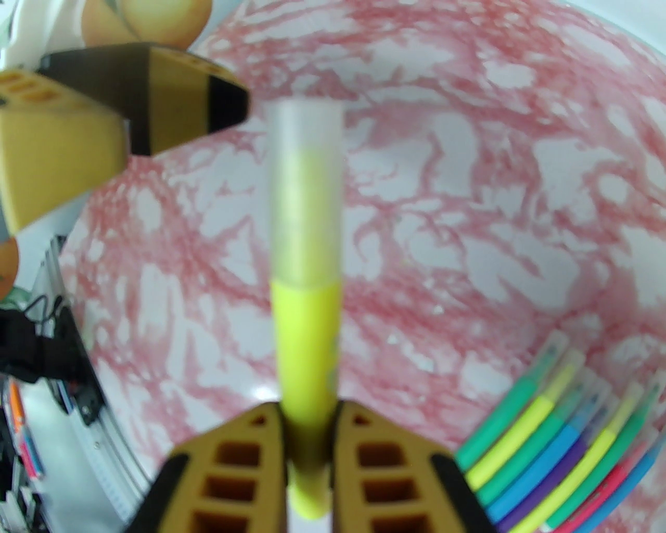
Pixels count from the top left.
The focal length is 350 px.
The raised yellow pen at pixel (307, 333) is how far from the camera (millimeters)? Maybe 69 millimeters.
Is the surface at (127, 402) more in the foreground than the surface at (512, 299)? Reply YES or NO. NO
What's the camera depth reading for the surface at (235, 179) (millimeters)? 338 millimeters.
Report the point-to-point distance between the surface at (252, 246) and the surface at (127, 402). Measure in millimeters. My estimate is 237 millimeters.
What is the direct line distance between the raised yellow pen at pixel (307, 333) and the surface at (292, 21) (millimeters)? My estimate is 470 millimeters.
